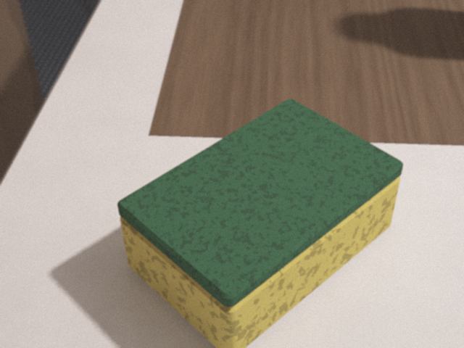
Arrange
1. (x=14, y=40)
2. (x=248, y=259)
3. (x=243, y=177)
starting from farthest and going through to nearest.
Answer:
(x=14, y=40) → (x=243, y=177) → (x=248, y=259)

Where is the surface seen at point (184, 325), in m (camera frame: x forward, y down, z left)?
(0.231, 0.053, 0.017)

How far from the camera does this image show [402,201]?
0.901 ft

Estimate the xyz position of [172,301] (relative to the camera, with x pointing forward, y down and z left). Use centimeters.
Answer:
(23.2, 4.5, 2.1)

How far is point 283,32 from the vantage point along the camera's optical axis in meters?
0.376

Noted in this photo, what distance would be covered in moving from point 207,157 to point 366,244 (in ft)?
0.228

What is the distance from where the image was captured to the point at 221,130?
311mm

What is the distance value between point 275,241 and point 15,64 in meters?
0.623

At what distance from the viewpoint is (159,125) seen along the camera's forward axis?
12.39 inches

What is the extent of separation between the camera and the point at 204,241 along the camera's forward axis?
0.701 feet

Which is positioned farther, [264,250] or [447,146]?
[447,146]

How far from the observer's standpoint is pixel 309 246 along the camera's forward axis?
0.220m

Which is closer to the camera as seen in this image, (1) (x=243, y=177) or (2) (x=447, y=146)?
(1) (x=243, y=177)

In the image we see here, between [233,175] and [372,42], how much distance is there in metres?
0.168

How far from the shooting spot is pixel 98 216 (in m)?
0.271

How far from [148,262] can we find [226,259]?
0.117 ft

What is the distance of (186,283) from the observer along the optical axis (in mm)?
214

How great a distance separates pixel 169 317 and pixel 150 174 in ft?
0.252

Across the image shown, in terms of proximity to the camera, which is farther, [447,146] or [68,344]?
[447,146]

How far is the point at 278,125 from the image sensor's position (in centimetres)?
25.8

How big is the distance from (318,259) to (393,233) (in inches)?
1.89

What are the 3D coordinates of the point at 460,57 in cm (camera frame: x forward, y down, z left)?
(35.4, -6.2, -12.2)

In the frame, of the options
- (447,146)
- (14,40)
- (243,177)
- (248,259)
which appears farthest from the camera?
(14,40)
